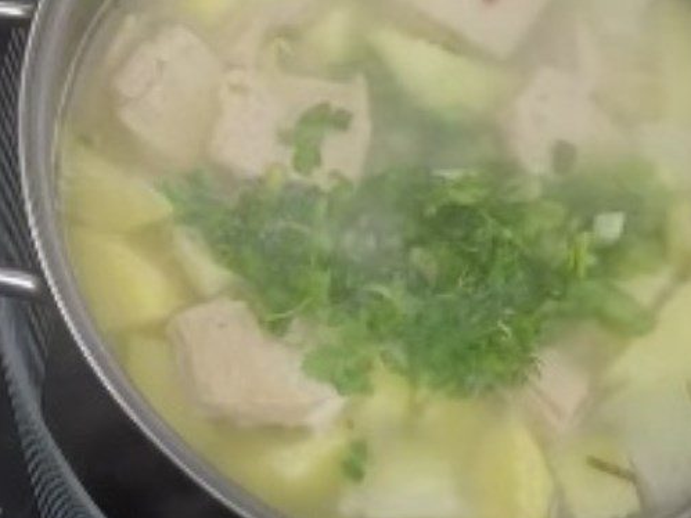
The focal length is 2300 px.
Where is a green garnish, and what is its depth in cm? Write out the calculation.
Position in the image: (434, 265)
Edges: (180, 219), (654, 265)
Apparent span = √((654 − 180)² + (265 − 219)²) = 476 px
Real span ≈ 13.6 cm
Distance from the camera = focal length × real span / apparent span = 2300 × 13.6 / 476 = 65.7 cm
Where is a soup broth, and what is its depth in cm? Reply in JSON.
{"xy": [441, 218], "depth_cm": 66.1}
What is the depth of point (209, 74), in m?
0.680
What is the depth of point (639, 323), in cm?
66.4
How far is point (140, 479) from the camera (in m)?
0.640
